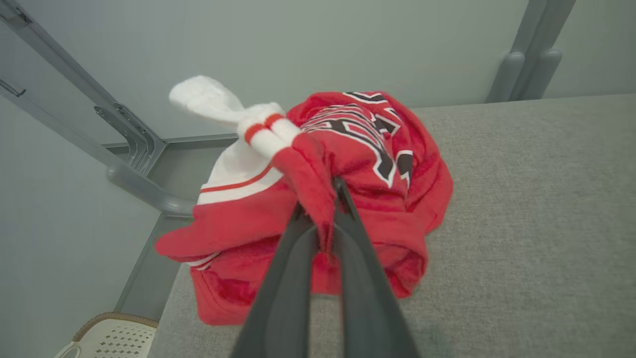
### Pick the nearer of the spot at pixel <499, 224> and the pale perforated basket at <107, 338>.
Going with the spot at pixel <499, 224>.

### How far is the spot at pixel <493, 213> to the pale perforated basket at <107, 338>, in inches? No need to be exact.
Looks like 26 in.

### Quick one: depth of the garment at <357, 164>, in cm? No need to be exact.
11 cm.

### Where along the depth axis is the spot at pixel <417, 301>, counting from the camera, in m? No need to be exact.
0.14 m.

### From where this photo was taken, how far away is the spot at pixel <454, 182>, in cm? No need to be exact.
Looks like 18 cm.

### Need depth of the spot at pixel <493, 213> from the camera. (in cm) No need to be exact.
Its depth is about 16 cm.

